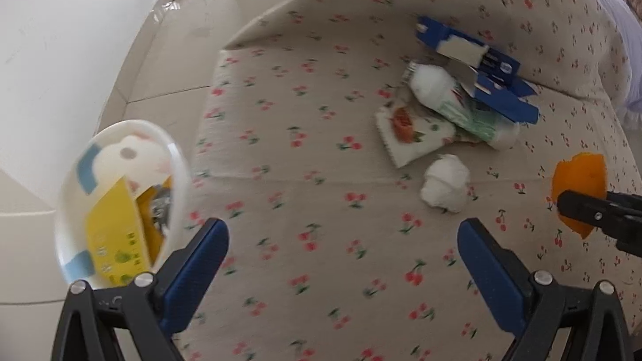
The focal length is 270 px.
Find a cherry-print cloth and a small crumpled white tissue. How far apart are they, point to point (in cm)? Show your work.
Cherry-print cloth: pixel (336, 247), depth ≈ 17.0 cm
Small crumpled white tissue: pixel (445, 183), depth ≈ 18.0 cm
Gap across the image ≈ 8.6 cm
Depth gap = 18.0 - 17.0 = 1.0 cm
Distance = √(gap across the image² + depth gap²) = √(8.6² + 1.0²) = 8.7 cm
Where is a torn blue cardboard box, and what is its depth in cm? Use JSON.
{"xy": [478, 66], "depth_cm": 20.5}
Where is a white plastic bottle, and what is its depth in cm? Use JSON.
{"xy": [447, 97], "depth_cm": 20.3}
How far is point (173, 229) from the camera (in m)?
0.160
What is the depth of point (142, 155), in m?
0.242
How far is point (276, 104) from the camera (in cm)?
22.3
